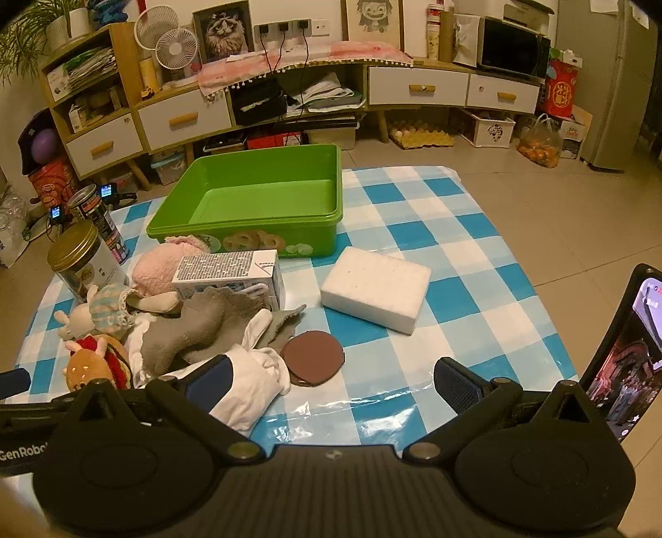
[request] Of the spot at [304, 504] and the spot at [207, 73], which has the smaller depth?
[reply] the spot at [304, 504]
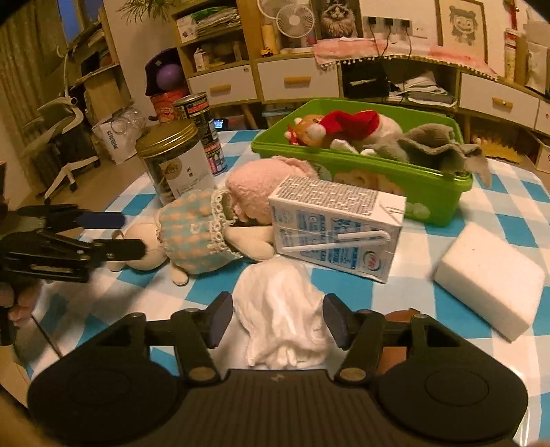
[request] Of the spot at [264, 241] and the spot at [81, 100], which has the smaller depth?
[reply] the spot at [264, 241]
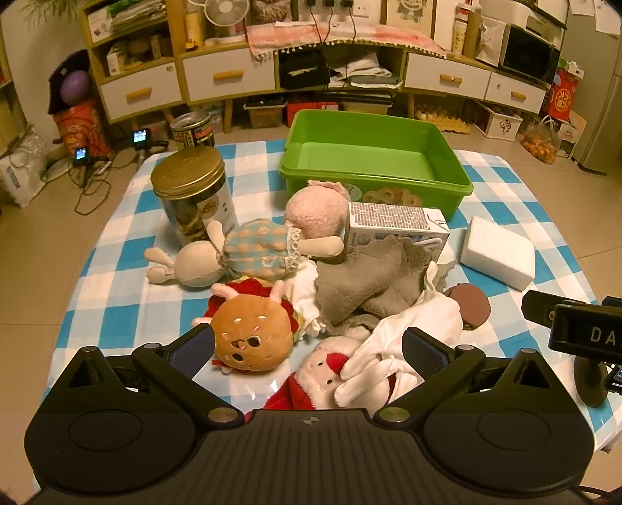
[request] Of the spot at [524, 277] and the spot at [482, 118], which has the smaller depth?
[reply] the spot at [524, 277]
